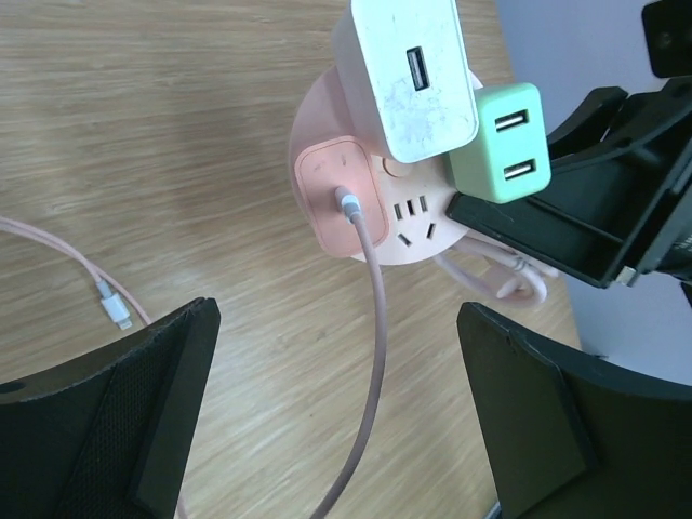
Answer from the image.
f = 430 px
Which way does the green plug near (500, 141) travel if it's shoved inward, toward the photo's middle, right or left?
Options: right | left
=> left
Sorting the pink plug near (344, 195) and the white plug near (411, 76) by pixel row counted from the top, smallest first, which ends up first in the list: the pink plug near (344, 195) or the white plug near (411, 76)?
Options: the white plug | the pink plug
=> the white plug
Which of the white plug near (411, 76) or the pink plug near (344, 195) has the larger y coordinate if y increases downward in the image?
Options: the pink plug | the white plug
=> the pink plug
